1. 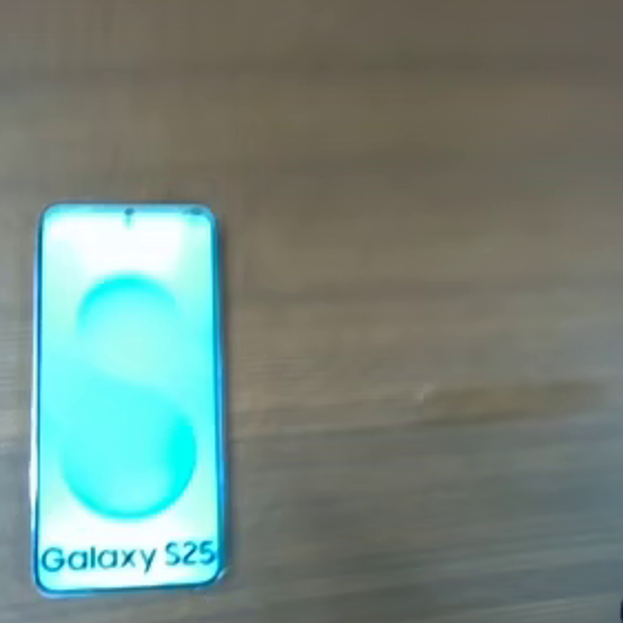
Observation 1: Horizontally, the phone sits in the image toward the left.
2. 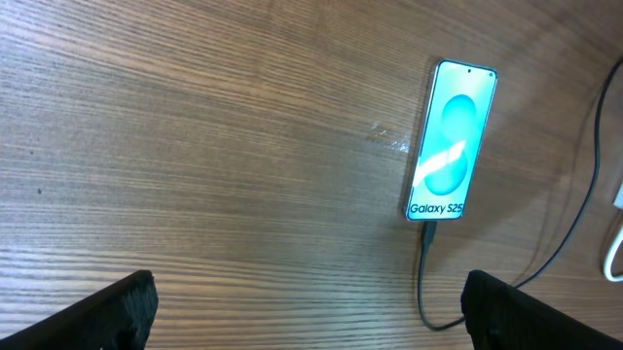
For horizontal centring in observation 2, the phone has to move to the left.
